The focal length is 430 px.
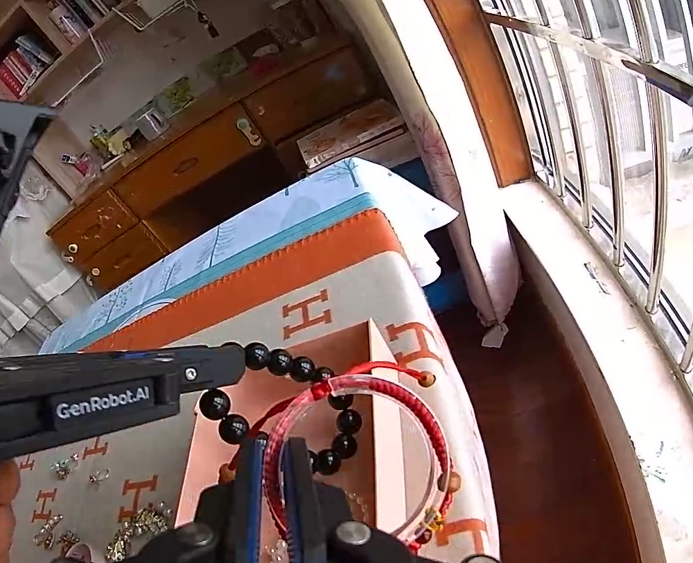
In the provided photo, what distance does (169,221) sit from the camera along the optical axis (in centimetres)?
135.3

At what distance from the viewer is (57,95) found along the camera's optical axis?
133.5 centimetres

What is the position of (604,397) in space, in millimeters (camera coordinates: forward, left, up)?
(580, -429, -167)

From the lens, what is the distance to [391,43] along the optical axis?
603 mm

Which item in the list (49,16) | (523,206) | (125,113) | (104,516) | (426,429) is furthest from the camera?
(125,113)

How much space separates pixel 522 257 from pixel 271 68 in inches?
32.91

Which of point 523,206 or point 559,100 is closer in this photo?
point 559,100

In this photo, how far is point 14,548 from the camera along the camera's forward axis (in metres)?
0.297

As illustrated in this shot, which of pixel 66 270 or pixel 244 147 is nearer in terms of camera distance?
pixel 244 147

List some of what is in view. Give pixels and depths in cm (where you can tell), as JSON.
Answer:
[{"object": "pink box", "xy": [214, 451], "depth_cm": 26.0}, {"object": "clear bangle", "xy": [414, 406]}, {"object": "black bead bracelet", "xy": [342, 420]}]

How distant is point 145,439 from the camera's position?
0.341m

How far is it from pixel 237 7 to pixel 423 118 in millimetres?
1085

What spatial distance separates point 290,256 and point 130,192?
991mm

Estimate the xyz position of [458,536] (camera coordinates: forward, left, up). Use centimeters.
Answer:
(18.6, -6.4, -12.8)

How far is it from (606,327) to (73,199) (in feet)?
5.493

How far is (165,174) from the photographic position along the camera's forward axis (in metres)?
1.164

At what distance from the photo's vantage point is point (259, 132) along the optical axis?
1.119 metres

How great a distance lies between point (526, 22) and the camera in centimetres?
55.2
